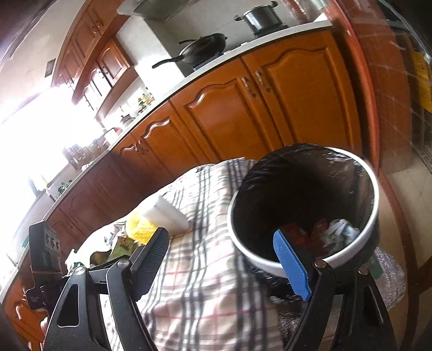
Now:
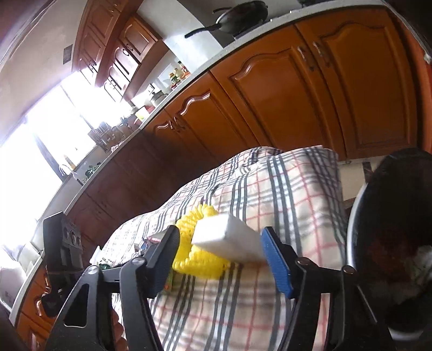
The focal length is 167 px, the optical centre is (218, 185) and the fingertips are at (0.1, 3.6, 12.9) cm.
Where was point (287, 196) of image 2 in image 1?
[207, 192]
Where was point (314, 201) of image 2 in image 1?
[221, 191]
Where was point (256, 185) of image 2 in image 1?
[190, 188]
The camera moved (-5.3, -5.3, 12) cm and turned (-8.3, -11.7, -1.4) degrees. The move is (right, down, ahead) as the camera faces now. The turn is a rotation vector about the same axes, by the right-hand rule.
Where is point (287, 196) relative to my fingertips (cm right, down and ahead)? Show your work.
Same point in image 1: (207, 192)
Lens distortion: too large to triangulate
Depth by eye ≈ 22.9 cm
Right of the camera ≈ 10.1 cm
Down from the camera ≈ 1.7 cm
From the fingertips = (right, down, depth) - fingertips = (10.1, 1.7, 22.9) - (0.1, 3.6, 12.9) = (10.0, -1.9, 10.0) cm
Between the fingers? no
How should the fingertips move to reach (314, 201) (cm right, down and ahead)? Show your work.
Same point in image 1: (221, 191)
Lens distortion: too large to triangulate
Depth by eye ≈ 18.9 cm
Right of the camera ≈ 12.3 cm
Down from the camera ≈ 2.1 cm
From the fingertips = (right, down, depth) - fingertips = (12.3, 2.1, 18.9) - (0.1, 3.6, 12.9) = (12.2, -1.5, 6.0) cm
Between the fingers? no
